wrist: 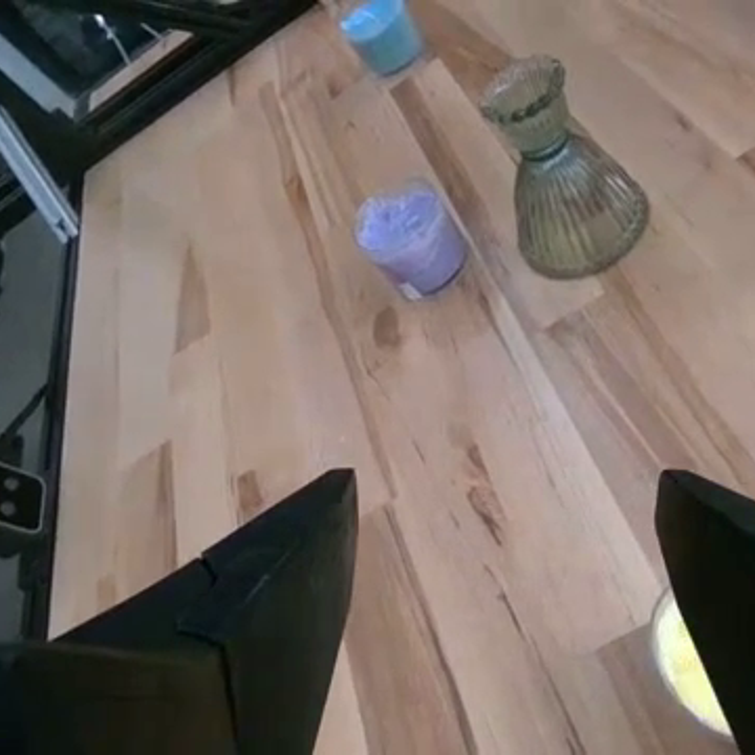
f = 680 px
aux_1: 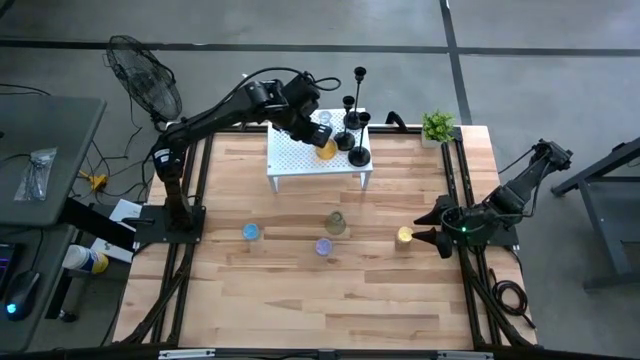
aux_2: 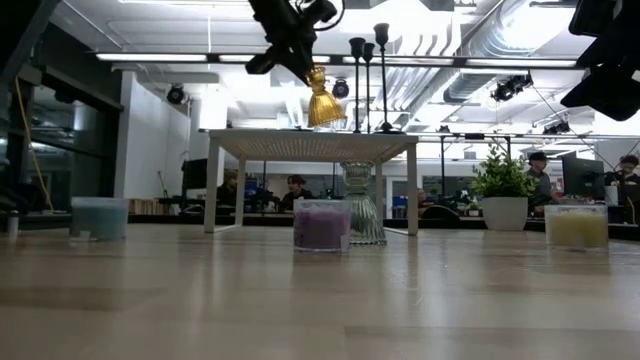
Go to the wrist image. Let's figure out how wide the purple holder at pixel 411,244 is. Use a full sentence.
The breadth of the purple holder at pixel 411,244 is about 4.9 centimetres.
